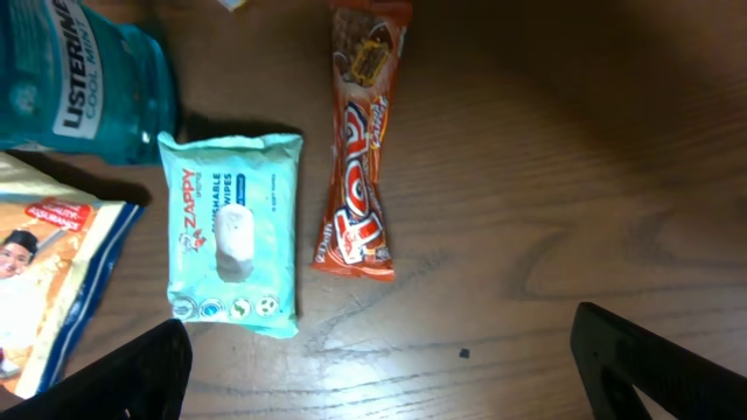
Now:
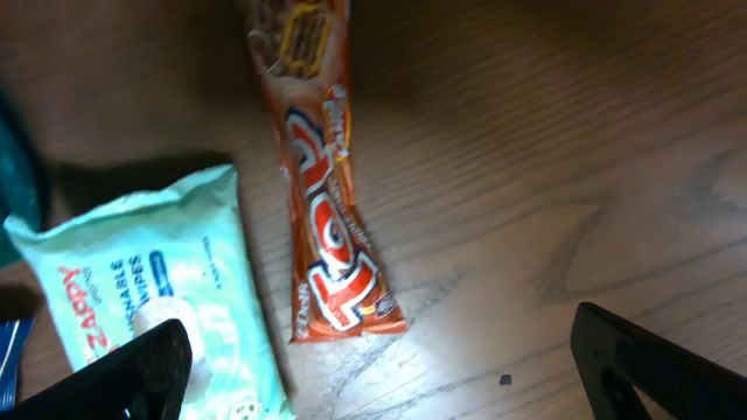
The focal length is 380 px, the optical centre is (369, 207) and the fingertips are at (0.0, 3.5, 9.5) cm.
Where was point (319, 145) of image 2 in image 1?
[362, 130]
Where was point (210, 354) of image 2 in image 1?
[256, 254]
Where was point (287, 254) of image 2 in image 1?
[320, 208]
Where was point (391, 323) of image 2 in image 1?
[383, 270]
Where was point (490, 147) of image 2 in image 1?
[483, 166]
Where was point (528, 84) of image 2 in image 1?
[516, 126]
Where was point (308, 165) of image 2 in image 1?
[353, 139]
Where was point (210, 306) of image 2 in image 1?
[265, 220]
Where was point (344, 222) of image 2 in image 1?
[367, 189]
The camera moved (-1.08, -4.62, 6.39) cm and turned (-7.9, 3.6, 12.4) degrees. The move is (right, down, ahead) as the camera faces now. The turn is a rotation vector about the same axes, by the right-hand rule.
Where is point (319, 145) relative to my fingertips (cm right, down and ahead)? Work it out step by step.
Match in image 1: (362, 130)
Lens distortion: small
Without the rotation = (362, 130) rotated by (7.9, -3.6, -12.4) degrees = (315, 80)
Disparity in y = 80 - 145 = -65 px
Pixels from centre = 80 - 207 = -127 px
Depth = (focal length * move down - pixels from centre * move ahead) / disparity = (380 * (-4.62) - (-127) * 6.39) / (-65) = (-1755.6 - (-811.53)) / (-65) = -944.07 / (-65) = 14.5 cm
Right of the camera = (x - centre x) * depth / focal length = (319 - 369) * 14.5 / 380 = -1.9 cm
Down from the camera = (y - centre y) * depth / focal length = (145 - 207) * 14.5 / 380 = -2.4 cm
Offset = (right, down, depth) - fingertips = (-1.9, -2.4, 14.5) - (0.0, 3.5, 9.5) = (-1.9, -5.9, 5.0) cm
Would closing now pinch that exact spot? no
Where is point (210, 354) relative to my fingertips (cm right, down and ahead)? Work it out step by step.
Match in image 1: (256, 254)
Lens distortion: small
Without the rotation = (256, 254) rotated by (7.9, -3.6, -12.4) degrees = (238, 228)
Disparity in y = 228 - 354 = -126 px
Pixels from centre = 228 - 207 = 21 px
Depth = (focal length * move down - pixels from centre * move ahead) / disparity = (380 * (-4.62) - 21 * 6.39) / (-126) = (-1755.6 - 134.19) / (-126) = -1889.79 / (-126) = 15.0 cm
Right of the camera = (x - centre x) * depth / focal length = (210 - 369) * 15.0 / 380 = -6.3 cm
Down from the camera = (y - centre y) * depth / focal length = (354 - 207) * 15.0 / 380 = 5.8 cm
Offset = (right, down, depth) - fingertips = (-6.3, 5.8, 15.0) - (0.0, 3.5, 9.5) = (-6.3, 2.3, 5.5) cm
Would closing now pinch that exact spot? no
